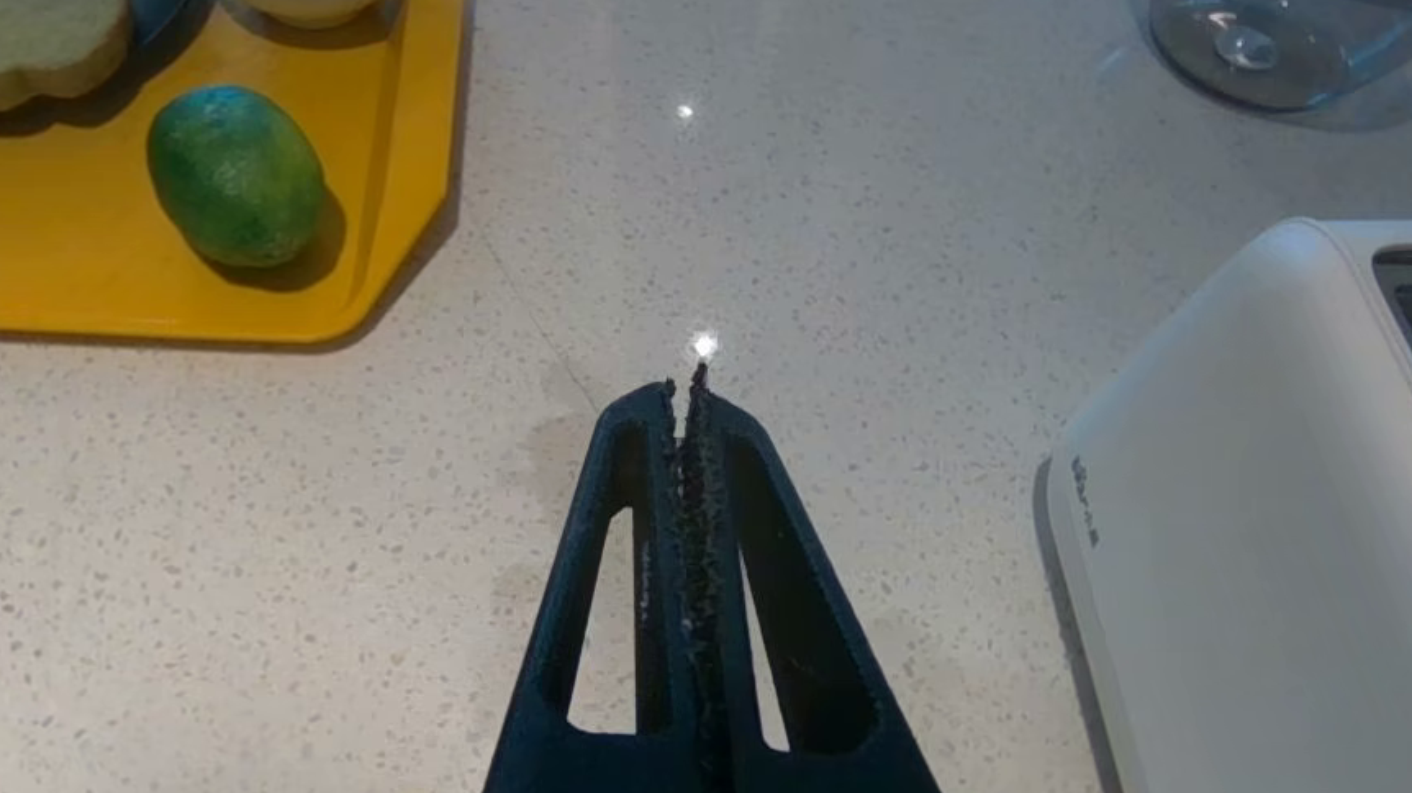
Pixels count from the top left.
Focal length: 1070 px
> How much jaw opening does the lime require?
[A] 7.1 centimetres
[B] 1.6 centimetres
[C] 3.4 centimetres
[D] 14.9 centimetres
[A] 7.1 centimetres
